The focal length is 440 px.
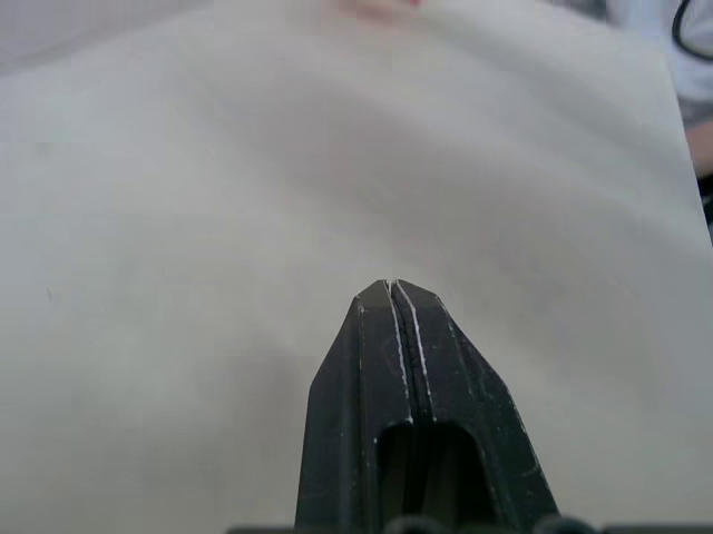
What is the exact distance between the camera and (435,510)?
63mm

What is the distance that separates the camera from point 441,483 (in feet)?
0.202

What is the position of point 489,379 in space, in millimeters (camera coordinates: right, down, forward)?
(20, 17, 65)

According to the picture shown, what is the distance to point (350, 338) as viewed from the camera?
0.072 metres

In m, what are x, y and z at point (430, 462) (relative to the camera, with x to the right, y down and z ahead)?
(0.010, 0.028, 0.061)

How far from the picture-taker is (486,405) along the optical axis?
61 millimetres

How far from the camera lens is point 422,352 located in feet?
0.220

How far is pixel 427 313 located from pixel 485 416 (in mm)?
20

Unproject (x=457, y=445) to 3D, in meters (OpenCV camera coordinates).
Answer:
(0.014, 0.024, 0.059)

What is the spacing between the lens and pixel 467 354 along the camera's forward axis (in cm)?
6.8

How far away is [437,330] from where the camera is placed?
7.1 centimetres

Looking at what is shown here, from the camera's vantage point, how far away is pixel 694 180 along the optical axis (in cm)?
31.4

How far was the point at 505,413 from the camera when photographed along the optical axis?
0.200 feet
